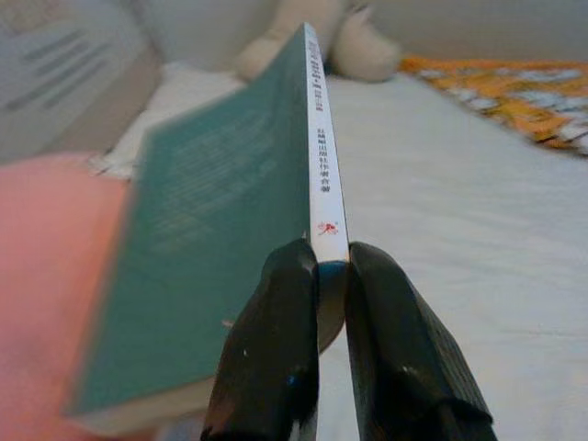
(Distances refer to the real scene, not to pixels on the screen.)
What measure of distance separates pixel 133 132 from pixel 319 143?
654 millimetres

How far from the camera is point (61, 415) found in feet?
0.515

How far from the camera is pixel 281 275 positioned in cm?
7.5

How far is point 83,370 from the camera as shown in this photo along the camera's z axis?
0.172 meters

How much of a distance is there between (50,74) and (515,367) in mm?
680

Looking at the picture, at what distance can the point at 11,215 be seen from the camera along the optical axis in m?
0.238

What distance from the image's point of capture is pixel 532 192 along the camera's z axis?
1.945 ft

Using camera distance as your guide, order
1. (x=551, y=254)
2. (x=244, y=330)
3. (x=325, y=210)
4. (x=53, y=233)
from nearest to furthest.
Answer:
(x=244, y=330) → (x=325, y=210) → (x=53, y=233) → (x=551, y=254)

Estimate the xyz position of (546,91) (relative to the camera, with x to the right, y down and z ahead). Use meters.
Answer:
(0.690, -0.363, 1.030)

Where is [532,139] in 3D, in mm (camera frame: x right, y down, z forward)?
(475, -167, 752)

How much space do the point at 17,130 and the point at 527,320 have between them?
619 millimetres

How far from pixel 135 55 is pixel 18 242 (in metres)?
0.772

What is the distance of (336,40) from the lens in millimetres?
1020

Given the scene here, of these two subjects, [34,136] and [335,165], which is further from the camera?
[34,136]

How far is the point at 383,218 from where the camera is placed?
51.4 centimetres

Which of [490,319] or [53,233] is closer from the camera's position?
[53,233]

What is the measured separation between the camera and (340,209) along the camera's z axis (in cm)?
10.6
